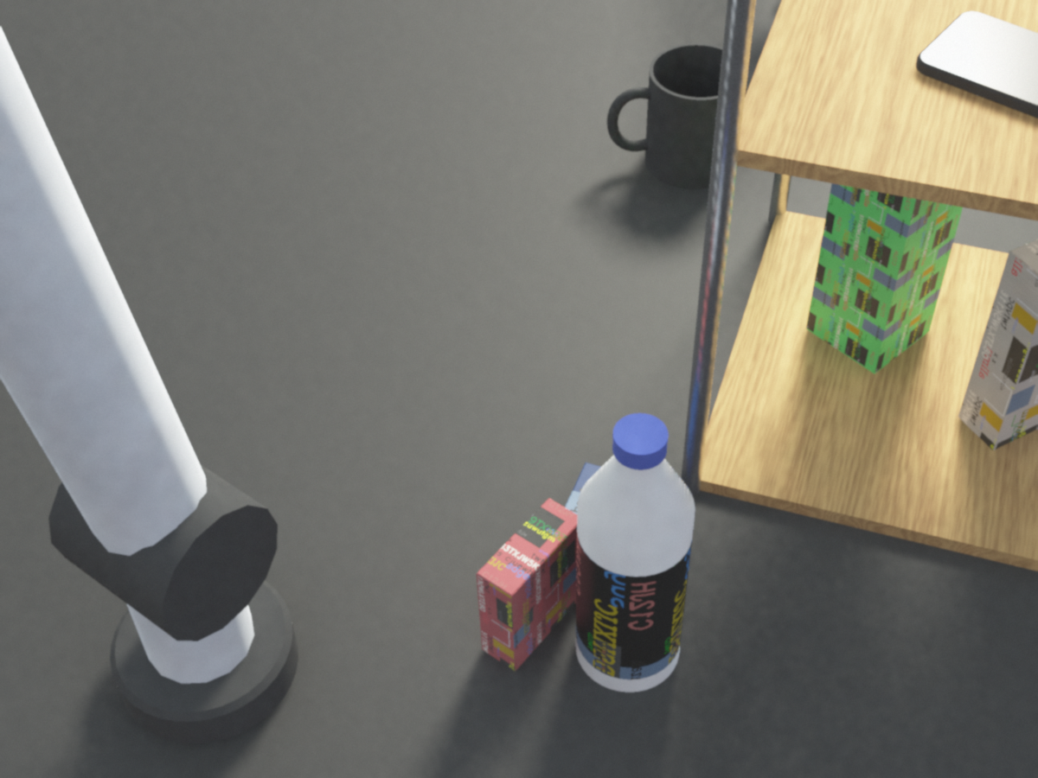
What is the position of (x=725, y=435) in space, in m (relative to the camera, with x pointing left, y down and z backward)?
(-0.151, 0.034, -1.025)

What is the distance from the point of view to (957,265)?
1.144m

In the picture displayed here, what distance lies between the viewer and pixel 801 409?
1.040 m

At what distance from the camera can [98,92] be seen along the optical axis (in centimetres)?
135.9

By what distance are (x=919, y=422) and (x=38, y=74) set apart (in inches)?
35.92

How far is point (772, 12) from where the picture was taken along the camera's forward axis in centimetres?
142.8

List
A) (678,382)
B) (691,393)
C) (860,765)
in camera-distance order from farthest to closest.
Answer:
(678,382)
(691,393)
(860,765)

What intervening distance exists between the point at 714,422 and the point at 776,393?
0.056 metres

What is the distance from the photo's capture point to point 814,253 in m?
1.158

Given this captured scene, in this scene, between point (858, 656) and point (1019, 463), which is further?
point (1019, 463)

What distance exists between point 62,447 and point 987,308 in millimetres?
737

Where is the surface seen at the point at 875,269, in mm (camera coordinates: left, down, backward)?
(-256, -86, -1002)

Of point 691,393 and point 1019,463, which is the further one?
point 1019,463

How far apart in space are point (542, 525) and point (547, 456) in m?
0.155

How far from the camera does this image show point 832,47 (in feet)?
2.787

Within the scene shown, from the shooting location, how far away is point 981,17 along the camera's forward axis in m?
0.853

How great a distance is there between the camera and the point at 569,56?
1382mm
